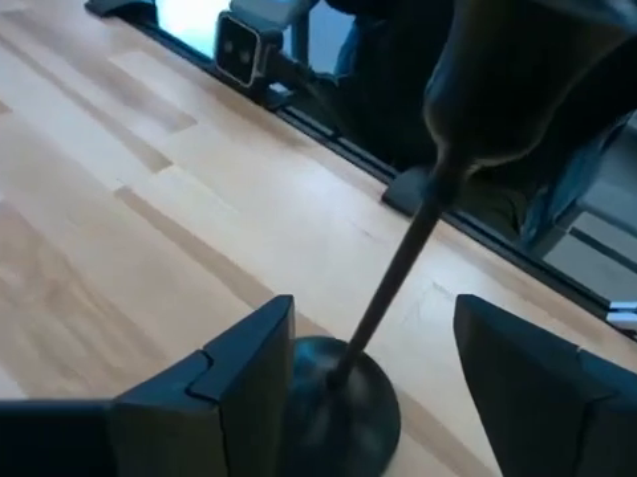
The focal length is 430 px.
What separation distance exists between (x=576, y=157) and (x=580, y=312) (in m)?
0.522

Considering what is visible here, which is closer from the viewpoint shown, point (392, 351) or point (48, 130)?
point (392, 351)

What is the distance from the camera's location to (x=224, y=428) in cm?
6.0

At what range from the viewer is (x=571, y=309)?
0.893 feet

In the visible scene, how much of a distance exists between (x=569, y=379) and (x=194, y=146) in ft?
0.970

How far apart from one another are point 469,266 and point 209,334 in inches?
6.78

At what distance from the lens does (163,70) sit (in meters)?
0.375

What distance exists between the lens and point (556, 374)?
0.206 feet

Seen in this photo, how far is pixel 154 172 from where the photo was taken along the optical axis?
286mm

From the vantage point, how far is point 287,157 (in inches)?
12.89

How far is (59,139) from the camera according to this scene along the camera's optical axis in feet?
0.951

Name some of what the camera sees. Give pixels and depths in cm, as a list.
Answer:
- short matte black candlestick holder (349, 411): 17.9 cm
- pale wooden table (69, 252): 23.2 cm

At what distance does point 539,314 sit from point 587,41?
23.7 centimetres

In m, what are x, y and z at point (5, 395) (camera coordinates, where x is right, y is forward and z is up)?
(-0.127, 0.179, -0.064)

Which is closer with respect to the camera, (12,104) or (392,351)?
(392,351)

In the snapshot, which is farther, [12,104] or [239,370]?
[12,104]

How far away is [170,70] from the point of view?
14.85 inches

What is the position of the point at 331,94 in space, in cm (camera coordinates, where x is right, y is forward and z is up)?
(1.1, 36.0, 12.0)
